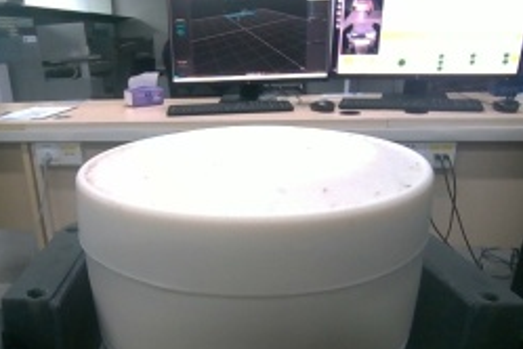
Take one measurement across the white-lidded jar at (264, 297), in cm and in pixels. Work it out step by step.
True span ≈ 4.8 cm
Opposite edges: (95, 297), (416, 297)
Span in pixels = 416 - 95 = 321 px
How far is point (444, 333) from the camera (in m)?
0.074
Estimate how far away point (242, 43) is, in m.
1.715
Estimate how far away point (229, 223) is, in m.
0.054
